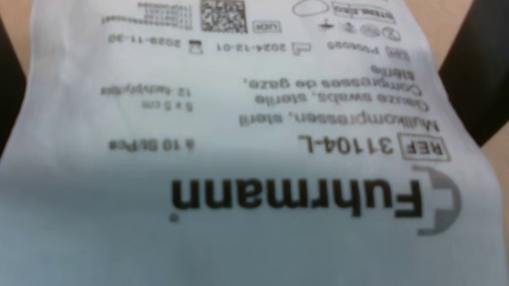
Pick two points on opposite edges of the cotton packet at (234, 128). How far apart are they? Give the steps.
Physical span ~ 6.9 cm
Opposite edges: (13, 132), (462, 124)
Span in the image = sqrt((462 - 13)**2 + (132 - 124)**2) = 449 px
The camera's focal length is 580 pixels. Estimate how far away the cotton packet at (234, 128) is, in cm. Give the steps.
Depth = focal length * physical span / span in the image = 580 * 6.9 / 449 = 8.9 cm
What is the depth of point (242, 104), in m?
0.089
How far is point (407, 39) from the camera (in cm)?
10.5
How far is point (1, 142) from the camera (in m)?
0.104
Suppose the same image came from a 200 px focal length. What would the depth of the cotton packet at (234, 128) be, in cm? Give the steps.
Depth = focal length * physical span / span in the image = 200 * 6.9 / 449 = 3.1 cm
